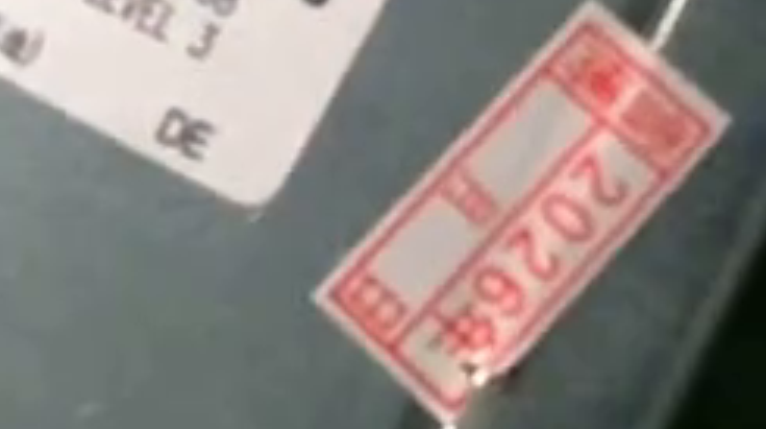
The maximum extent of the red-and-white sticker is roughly 1.5 centimeters.
